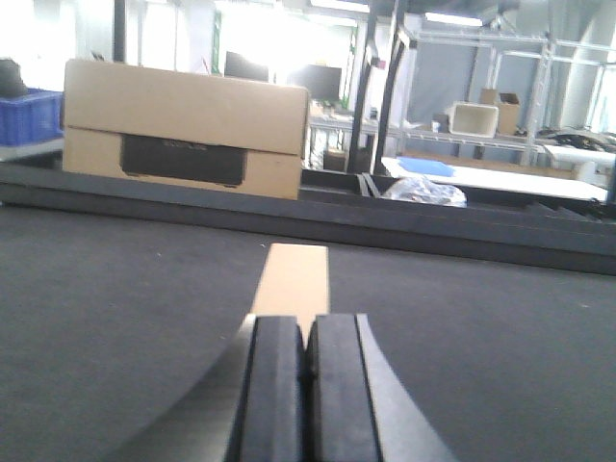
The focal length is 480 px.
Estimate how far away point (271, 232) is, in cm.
96.0
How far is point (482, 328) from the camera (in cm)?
66.6
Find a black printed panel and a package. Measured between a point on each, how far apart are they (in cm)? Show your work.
Black printed panel: pixel (183, 162), depth ≈ 95.7 cm
Package: pixel (294, 280), depth ≈ 38.3 cm
Gap in the image plane ≈ 27.6 cm
Depth gap = 95.7 − 38.3 = 57.4 cm
Straight-line distance = √(gap in the image plane² + depth gap²) = √(27.6² + 57.4²) = 63.7 cm
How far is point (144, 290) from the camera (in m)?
0.665
